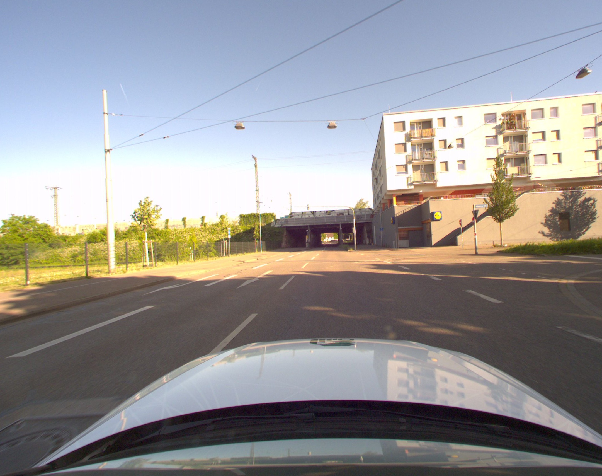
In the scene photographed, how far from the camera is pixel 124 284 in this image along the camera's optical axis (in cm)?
1233

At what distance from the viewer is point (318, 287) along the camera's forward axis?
8.53 metres

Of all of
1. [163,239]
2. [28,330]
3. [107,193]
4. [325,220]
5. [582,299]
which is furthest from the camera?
[325,220]

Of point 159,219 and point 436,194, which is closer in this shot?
point 159,219

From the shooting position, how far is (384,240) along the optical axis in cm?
4254

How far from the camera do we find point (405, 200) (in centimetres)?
3538

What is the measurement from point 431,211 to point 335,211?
3657 centimetres

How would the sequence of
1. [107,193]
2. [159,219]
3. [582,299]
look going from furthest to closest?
[159,219] > [107,193] > [582,299]

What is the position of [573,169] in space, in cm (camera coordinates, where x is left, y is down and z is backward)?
(-3293, -812, -2927)

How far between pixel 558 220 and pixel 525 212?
12.0 ft

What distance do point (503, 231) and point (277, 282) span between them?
29.5 metres

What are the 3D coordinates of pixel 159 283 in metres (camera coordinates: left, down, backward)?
(6.13, 1.95, -12.63)

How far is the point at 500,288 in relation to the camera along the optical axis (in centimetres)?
708

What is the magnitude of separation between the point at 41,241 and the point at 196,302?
88.6 metres

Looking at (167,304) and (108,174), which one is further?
(108,174)

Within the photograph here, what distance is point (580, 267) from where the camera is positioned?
9.90 metres

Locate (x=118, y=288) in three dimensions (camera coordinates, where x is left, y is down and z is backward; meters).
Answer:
(7.00, 1.94, -11.38)

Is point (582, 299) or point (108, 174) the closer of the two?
point (582, 299)

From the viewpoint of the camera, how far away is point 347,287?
8.37m

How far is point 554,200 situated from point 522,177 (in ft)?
17.5

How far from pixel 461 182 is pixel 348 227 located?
1568 inches

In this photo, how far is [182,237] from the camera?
65.6 metres

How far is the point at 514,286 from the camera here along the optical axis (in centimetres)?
726
